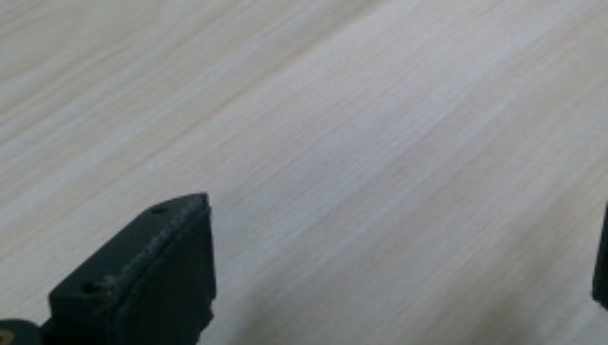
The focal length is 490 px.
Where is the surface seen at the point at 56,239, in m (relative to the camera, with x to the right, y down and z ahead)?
(-0.063, 0.018, 0.133)

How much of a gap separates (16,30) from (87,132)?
49 mm

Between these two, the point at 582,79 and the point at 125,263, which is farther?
the point at 582,79

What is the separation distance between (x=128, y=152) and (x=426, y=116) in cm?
8.6

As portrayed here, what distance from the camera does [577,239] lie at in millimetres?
119

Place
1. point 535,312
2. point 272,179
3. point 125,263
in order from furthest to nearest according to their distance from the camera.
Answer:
point 272,179 > point 535,312 > point 125,263

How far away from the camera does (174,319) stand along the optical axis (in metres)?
0.079

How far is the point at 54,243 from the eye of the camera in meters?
0.132

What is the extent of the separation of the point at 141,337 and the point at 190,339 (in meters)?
0.016

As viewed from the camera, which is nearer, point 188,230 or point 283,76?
point 188,230

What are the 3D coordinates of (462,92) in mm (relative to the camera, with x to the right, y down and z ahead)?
(48, -24, 142)

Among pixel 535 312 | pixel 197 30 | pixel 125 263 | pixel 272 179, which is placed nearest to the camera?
pixel 125 263

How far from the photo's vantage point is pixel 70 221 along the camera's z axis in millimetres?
135

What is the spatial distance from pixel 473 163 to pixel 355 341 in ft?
0.191

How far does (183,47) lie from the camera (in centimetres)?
15.8

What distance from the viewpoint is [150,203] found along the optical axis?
13.5 centimetres

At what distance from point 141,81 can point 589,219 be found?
135mm

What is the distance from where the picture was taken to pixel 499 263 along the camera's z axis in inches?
4.65

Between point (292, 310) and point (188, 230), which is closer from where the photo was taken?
point (188, 230)

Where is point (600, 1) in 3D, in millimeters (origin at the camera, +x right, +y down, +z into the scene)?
(100, -58, 154)

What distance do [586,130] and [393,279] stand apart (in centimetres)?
7.3

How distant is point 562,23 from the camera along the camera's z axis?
0.494 feet

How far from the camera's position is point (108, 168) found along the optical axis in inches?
5.55
